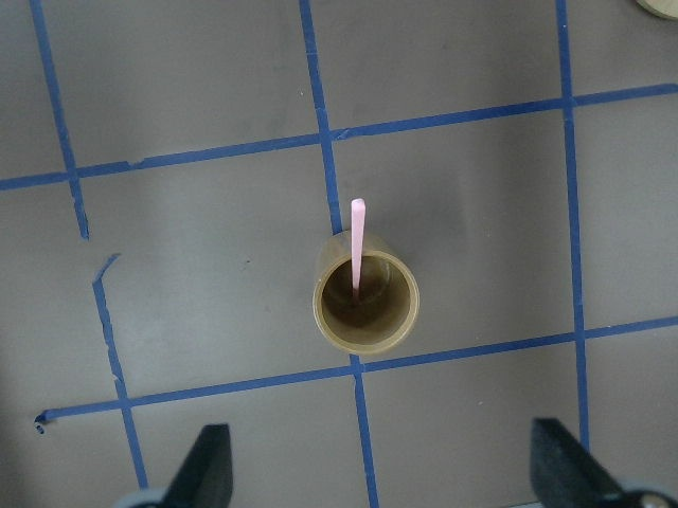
Depth of point (116, 166) from the viewer? A rough figure will do. -> 0.47 m
In this picture, how far from the camera is point (411, 151)? A rough figure will do. -> 0.48 m
Point (69, 170) — depth? A rough figure will do. -> 0.47 m
what is distance of point (301, 424) to the camera
A rough figure will do. -> 0.53 m
What's the distance to point (336, 333) from the camera position? A rough figure will do. -> 0.39 m
is the camera less than 1 m away from point (496, 341)
(yes/no) -> Yes
Estimate how far from the lens point (622, 132) is. A rough figure will do. -> 0.48 m
